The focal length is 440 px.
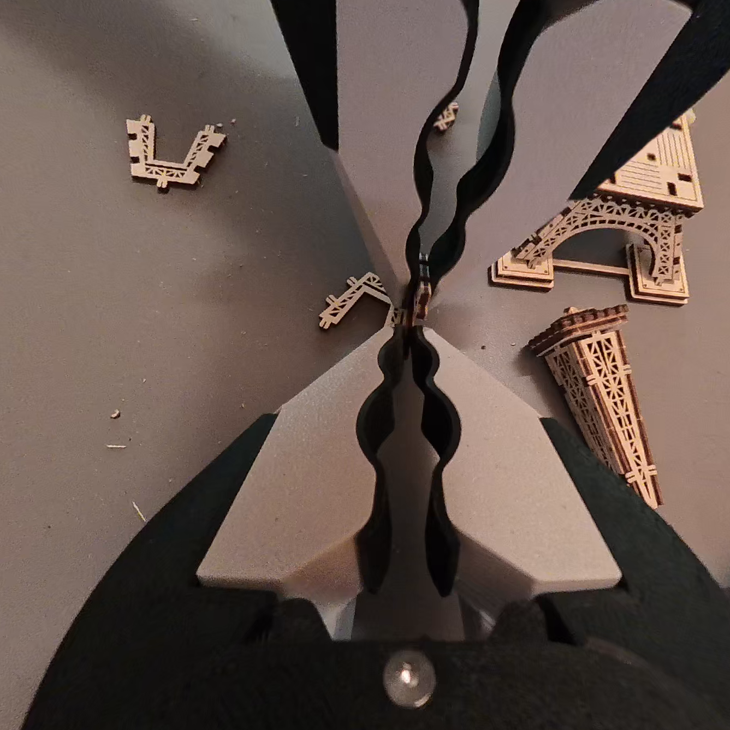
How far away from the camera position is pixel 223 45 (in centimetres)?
19.6

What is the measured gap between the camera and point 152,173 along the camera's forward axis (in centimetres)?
17.1

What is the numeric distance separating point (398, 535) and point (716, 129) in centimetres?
24.6

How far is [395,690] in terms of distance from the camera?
0.165 ft

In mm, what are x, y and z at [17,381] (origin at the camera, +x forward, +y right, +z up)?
(148, -105, -5)

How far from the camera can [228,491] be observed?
80mm

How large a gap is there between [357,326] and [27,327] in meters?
0.105

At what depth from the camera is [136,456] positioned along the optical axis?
0.469 feet

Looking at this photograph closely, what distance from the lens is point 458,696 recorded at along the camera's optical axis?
47 mm

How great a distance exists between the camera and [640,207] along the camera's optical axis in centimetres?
14.8

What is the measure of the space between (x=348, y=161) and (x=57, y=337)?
0.369 ft

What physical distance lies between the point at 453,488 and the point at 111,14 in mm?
238

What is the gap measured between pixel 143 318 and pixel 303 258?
58 millimetres

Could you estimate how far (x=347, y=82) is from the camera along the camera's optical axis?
0.092 meters

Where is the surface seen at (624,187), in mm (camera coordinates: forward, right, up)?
(141, 89, 60)

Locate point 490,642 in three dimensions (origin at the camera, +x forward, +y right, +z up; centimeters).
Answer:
(5.2, 1.6, -3.4)

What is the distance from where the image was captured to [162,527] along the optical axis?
7.4cm
